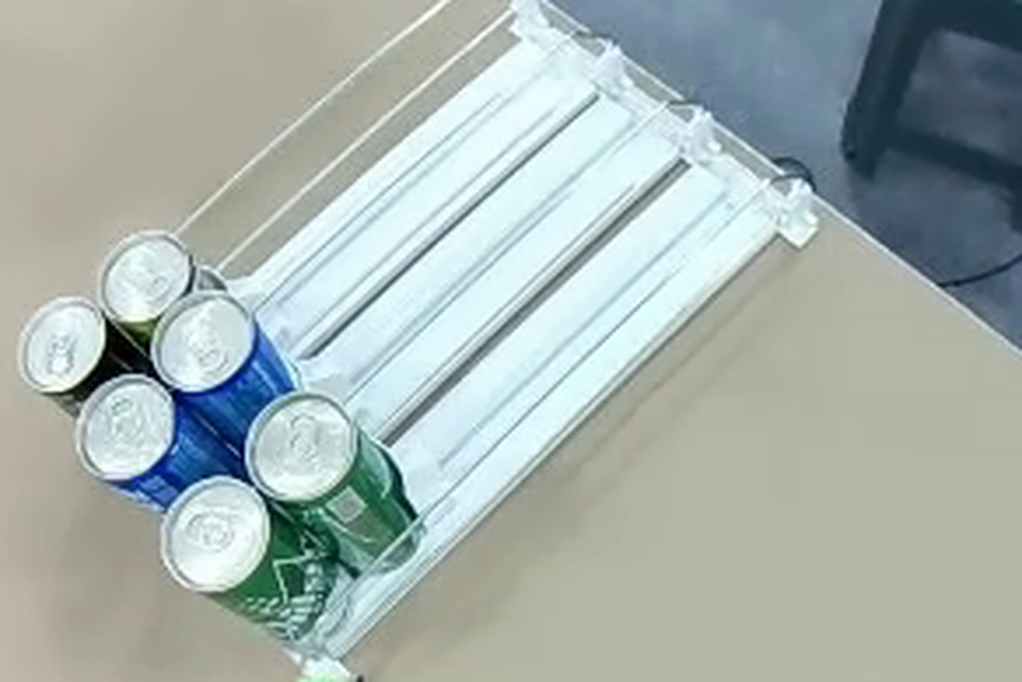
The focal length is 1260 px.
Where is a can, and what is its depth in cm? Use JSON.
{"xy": [309, 456], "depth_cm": 53.3}
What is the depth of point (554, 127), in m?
0.755
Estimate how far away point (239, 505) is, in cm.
52.3
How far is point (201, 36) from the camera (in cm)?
80.9
